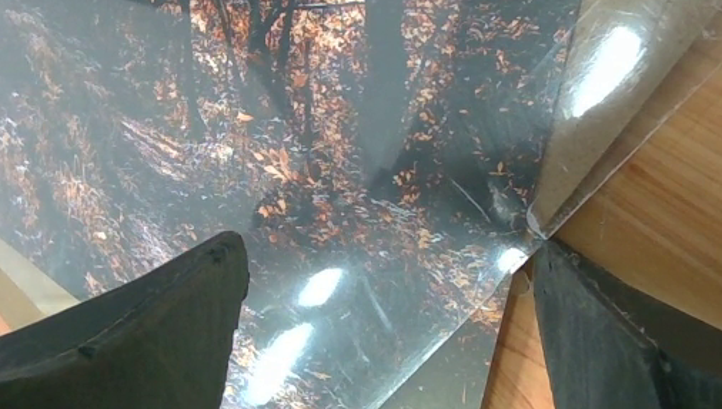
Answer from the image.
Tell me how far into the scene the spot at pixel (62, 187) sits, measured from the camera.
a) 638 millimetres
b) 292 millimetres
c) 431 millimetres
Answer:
b
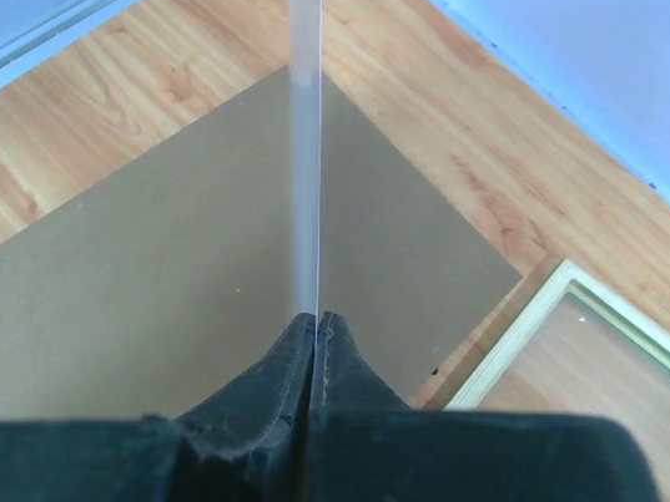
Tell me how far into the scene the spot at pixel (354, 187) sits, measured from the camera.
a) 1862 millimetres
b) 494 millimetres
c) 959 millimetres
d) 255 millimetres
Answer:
b
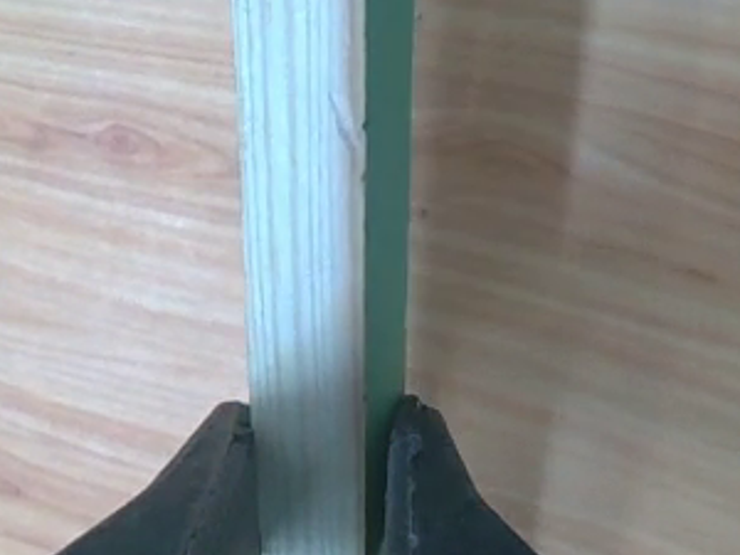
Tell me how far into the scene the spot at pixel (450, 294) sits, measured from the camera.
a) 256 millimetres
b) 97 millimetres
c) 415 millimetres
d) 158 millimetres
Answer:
d
